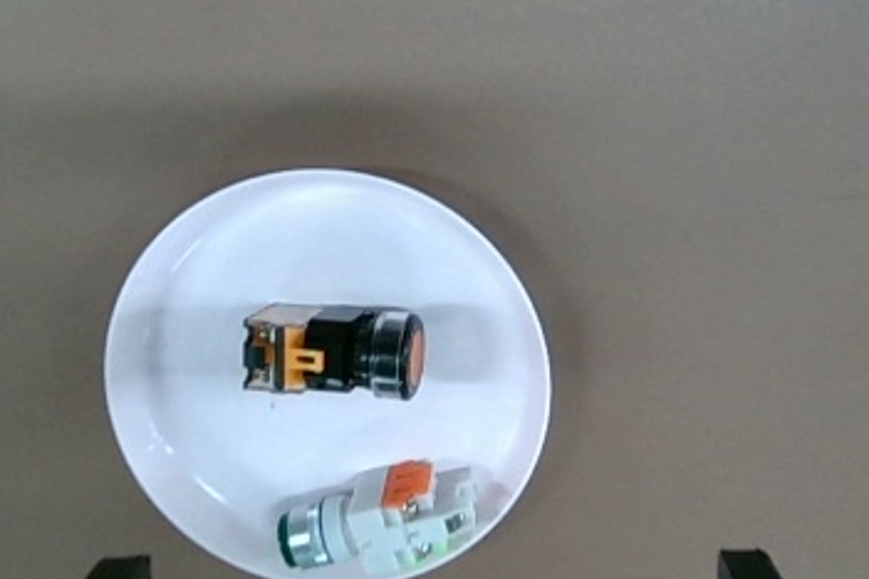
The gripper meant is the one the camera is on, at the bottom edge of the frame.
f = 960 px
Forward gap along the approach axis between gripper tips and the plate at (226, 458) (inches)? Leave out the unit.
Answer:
9.7
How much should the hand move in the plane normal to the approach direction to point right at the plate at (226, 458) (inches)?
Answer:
left 4.1, down 2.9
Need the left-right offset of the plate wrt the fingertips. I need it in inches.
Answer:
left 4.1
